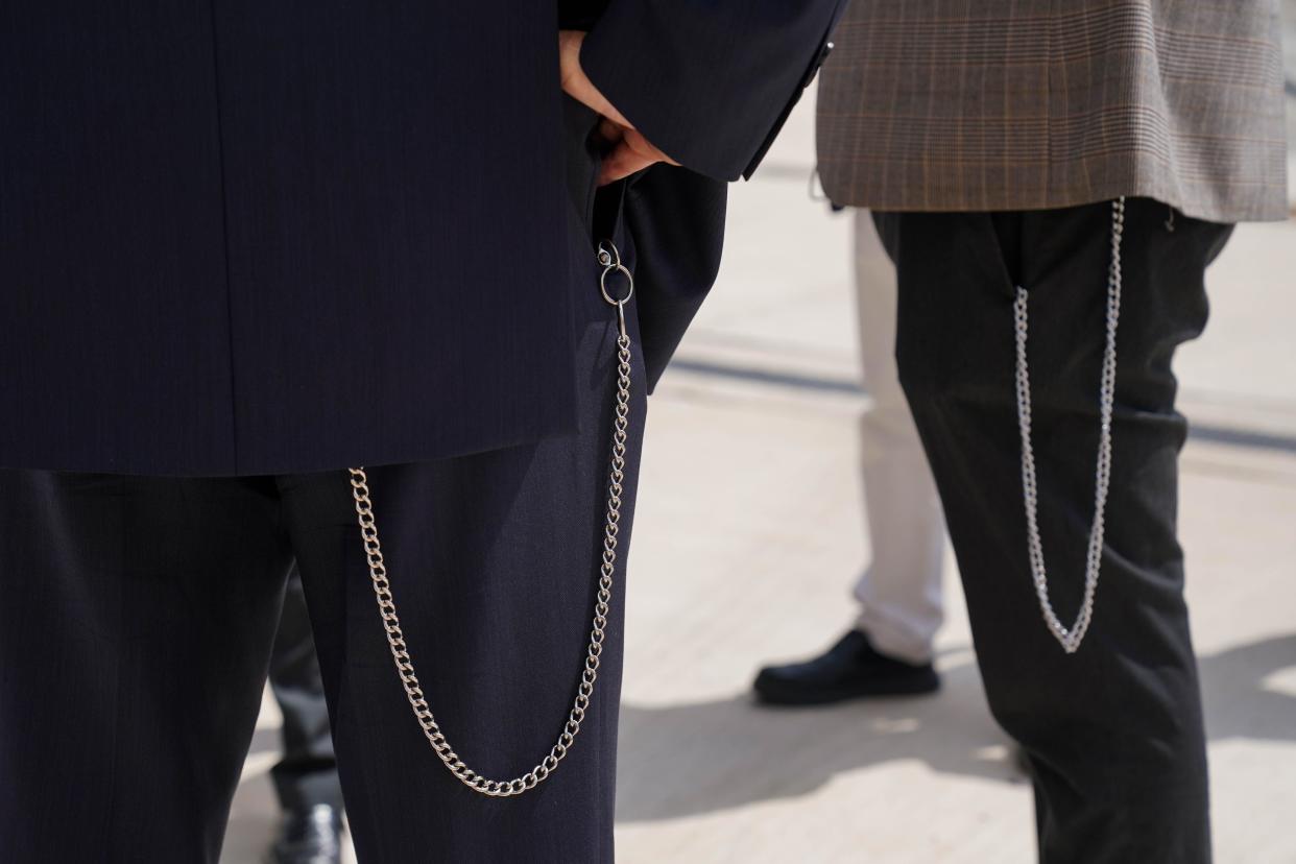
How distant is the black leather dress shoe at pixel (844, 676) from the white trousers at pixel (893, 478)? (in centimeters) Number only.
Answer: 32.0
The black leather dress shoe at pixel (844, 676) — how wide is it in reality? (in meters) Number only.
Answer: 0.095
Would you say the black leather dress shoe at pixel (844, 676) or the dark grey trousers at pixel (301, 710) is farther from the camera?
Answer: black leather dress shoe
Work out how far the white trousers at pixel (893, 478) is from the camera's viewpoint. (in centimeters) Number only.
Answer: 367.3
